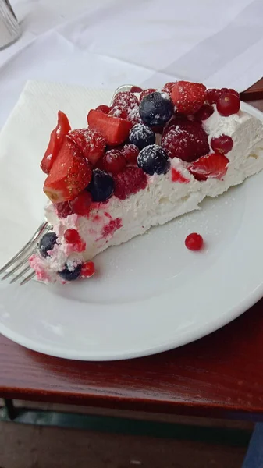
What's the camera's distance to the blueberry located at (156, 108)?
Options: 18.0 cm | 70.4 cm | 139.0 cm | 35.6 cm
35.6 cm

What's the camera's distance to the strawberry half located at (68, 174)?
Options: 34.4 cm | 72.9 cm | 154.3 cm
34.4 cm

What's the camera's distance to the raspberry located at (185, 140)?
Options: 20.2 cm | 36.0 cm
36.0 cm

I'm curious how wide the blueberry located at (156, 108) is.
1.6 cm.

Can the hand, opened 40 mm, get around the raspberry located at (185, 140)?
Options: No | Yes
Yes

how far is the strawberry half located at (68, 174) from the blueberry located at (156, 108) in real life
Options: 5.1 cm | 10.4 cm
5.1 cm

